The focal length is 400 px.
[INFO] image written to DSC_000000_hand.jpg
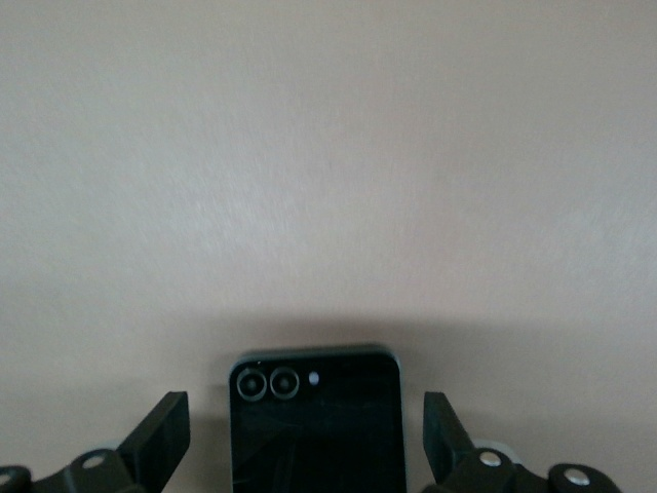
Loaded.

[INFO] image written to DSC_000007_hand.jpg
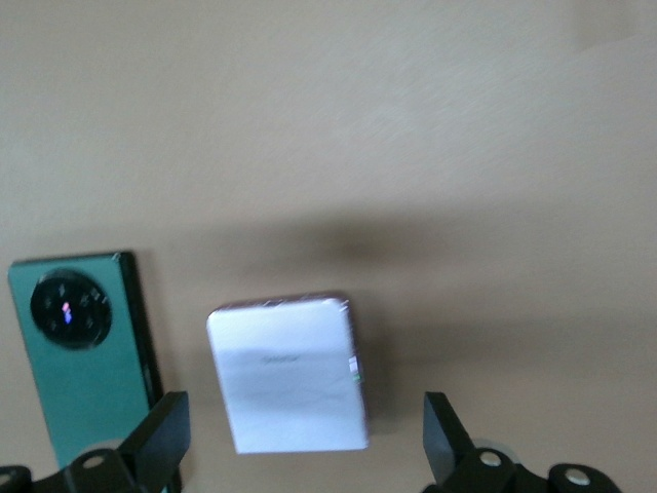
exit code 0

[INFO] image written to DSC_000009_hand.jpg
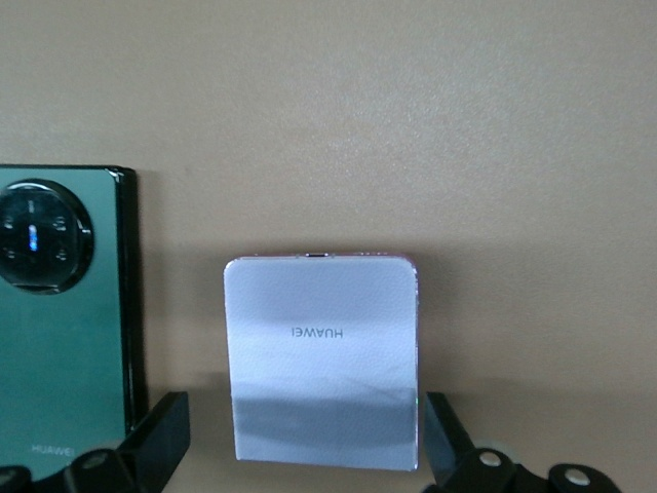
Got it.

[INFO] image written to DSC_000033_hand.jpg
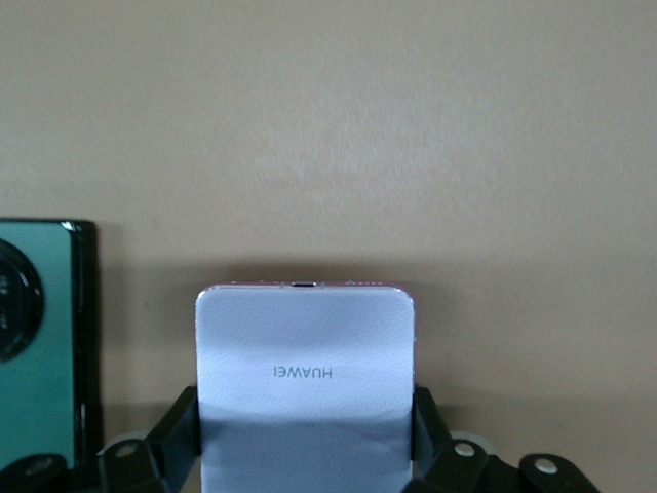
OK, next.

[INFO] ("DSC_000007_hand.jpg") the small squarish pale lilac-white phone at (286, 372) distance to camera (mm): 207
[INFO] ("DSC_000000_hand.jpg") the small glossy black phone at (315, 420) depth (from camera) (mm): 159
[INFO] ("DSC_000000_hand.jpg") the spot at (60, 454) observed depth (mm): 170
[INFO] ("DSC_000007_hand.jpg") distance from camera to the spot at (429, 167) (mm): 193
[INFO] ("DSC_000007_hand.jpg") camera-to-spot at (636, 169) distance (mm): 183
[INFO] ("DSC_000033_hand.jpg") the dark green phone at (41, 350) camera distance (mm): 140
